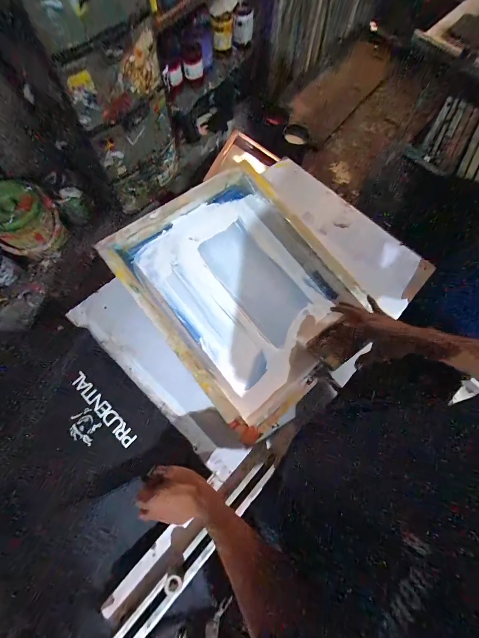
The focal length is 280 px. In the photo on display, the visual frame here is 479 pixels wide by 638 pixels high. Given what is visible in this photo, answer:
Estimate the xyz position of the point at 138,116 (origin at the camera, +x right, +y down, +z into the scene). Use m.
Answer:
(-0.429, -0.855, 1.172)

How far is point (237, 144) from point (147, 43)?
75.7 centimetres

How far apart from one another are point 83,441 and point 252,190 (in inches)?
28.90

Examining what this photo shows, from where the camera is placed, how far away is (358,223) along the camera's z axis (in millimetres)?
814

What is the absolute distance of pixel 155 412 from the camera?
0.607m

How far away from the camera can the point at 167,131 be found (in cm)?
130.6

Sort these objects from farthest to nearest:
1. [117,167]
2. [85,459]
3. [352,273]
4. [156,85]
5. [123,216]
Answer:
[123,216]
[117,167]
[156,85]
[352,273]
[85,459]

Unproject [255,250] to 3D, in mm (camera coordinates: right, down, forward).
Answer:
(43, -183, 738)

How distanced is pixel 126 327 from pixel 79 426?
0.233 m

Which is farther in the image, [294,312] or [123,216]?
[123,216]

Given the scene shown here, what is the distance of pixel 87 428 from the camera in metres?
0.586

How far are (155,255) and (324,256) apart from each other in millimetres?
438

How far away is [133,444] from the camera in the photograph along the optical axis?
583mm

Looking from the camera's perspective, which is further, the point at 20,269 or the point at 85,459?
the point at 20,269

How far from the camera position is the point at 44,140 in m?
1.030

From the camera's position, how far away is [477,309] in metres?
0.678

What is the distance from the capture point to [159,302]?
643 mm

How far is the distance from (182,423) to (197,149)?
5.624ft

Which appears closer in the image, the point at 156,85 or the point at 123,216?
the point at 156,85

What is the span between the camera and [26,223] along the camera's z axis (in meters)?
1.158

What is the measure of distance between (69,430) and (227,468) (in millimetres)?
342

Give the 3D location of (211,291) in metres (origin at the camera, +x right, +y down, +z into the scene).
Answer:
(-0.069, -0.069, 0.686)

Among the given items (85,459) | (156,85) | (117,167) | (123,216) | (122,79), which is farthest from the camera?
(123,216)
